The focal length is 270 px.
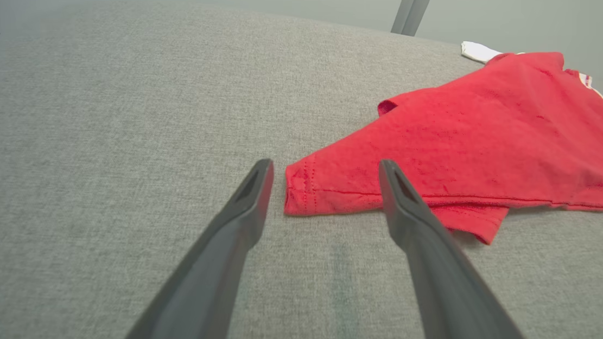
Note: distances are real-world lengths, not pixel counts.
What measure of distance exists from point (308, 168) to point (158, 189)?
84 mm

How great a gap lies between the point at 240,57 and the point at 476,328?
255 millimetres

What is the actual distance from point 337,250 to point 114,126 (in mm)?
162

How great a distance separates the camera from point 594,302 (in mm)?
141

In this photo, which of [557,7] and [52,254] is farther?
[557,7]

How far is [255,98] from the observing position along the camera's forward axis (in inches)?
8.19

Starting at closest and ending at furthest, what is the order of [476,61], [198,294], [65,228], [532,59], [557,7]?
1. [198,294]
2. [65,228]
3. [532,59]
4. [476,61]
5. [557,7]

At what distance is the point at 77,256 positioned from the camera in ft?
0.42

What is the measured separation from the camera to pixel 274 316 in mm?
124

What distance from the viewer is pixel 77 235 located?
0.438 ft

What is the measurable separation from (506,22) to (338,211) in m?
0.84

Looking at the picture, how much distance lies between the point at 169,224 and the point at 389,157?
4.93 inches

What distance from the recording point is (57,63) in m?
0.22

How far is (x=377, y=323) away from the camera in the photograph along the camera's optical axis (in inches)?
4.98

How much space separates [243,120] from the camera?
19.1cm

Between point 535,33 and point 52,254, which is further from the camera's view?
point 535,33

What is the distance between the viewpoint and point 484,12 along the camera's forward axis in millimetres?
624

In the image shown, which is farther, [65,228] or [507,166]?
[507,166]

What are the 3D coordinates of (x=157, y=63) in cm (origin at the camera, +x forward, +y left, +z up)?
(22.5, 12.3, 9.1)

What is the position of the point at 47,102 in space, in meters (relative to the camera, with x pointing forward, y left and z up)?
(0.185, 0.178, 0.047)

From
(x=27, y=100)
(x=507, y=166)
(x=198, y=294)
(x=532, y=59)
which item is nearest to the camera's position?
(x=198, y=294)

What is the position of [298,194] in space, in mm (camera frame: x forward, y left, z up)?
(146, 1, -14)

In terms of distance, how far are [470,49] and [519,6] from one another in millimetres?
492
